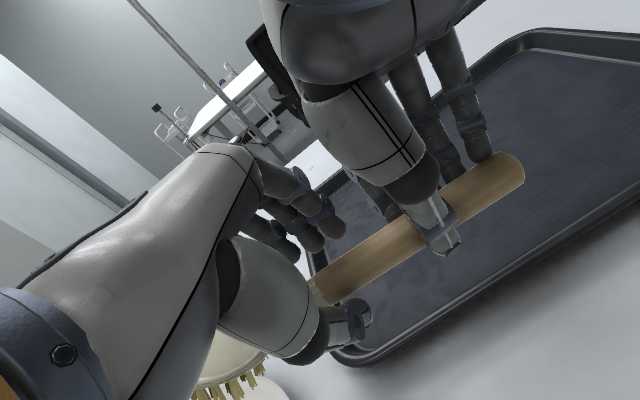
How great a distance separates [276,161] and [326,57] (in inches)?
118.57

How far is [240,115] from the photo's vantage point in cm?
189.9

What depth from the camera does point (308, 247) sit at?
0.206 meters

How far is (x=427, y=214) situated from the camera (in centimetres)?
14.0

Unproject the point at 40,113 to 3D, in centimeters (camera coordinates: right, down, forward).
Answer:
(-162.6, -50.3, 198.3)

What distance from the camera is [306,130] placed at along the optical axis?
3098mm

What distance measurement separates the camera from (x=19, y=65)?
337.7cm

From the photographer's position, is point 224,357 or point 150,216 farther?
point 224,357

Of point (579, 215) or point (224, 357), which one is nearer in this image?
point (224, 357)

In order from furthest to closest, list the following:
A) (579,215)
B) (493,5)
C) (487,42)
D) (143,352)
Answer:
(493,5)
(487,42)
(579,215)
(143,352)

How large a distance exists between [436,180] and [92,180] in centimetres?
222.7

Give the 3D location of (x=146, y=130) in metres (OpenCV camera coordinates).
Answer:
(-1.978, -0.792, 3.884)

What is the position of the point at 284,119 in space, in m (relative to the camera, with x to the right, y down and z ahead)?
(-0.395, -0.896, 3.791)

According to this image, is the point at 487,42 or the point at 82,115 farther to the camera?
the point at 82,115

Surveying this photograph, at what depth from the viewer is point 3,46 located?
10.764ft

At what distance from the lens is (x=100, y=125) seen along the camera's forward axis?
3773 millimetres

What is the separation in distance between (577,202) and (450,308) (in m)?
0.135

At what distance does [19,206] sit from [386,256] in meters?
1.897

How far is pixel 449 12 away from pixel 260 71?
2010 mm

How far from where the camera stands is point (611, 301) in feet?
0.720

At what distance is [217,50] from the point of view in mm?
3619

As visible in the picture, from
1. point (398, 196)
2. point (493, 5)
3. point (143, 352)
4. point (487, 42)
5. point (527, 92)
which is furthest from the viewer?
point (493, 5)

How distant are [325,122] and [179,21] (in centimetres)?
402.2
